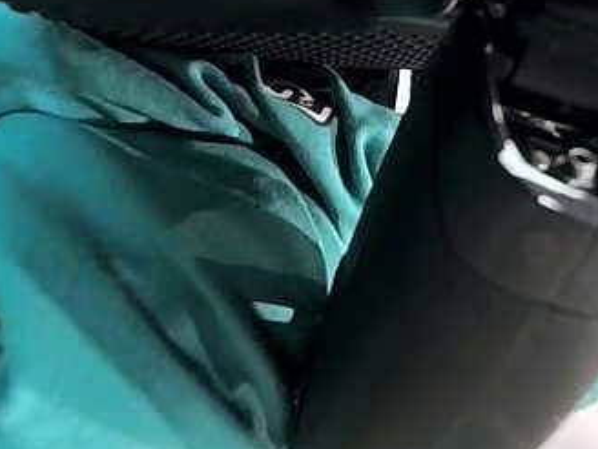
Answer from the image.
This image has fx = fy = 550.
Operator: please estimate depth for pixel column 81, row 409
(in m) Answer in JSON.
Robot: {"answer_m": 0.083}
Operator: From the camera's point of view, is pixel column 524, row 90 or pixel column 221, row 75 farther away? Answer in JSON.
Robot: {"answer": "pixel column 221, row 75"}
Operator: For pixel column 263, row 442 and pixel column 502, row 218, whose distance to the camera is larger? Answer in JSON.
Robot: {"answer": "pixel column 263, row 442"}
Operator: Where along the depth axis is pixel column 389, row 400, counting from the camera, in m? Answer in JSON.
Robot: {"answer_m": 0.081}
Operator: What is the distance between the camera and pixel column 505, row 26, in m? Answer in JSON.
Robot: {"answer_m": 0.063}
